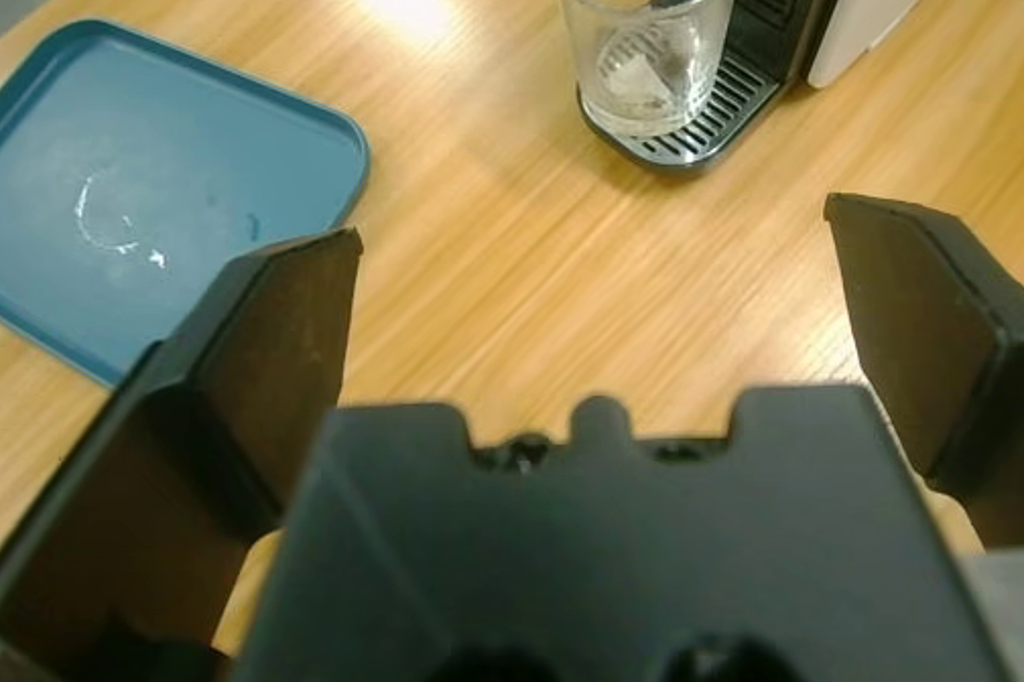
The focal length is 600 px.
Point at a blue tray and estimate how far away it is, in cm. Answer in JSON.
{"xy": [126, 163], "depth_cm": 32.9}
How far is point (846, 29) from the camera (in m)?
0.264
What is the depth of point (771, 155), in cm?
30.4
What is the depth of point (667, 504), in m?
0.049
